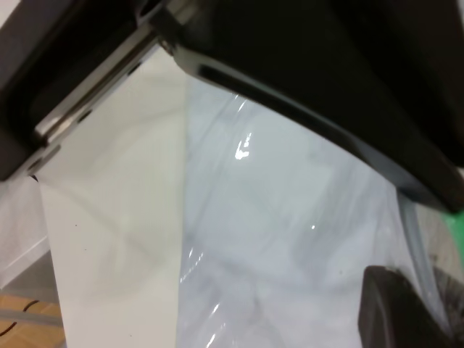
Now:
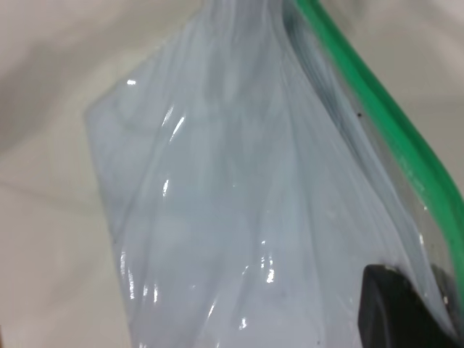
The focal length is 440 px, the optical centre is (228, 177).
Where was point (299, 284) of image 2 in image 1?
hidden
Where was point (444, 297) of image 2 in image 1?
on the gripper
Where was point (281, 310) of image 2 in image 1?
hidden
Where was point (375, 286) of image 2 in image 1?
on the gripper
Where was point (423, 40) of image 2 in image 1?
out of view
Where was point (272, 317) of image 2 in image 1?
hidden
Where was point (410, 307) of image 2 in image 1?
on the gripper
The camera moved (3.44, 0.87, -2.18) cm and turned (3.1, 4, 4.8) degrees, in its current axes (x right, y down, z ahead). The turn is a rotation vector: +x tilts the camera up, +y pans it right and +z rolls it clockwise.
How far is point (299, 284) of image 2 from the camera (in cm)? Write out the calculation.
In image 1: hidden, so can't triangulate
Estimated depth ≈ 23.8 cm
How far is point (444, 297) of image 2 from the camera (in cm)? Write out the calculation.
In image 1: it moves with the camera, so can't triangulate
Estimated depth ≈ 11.1 cm
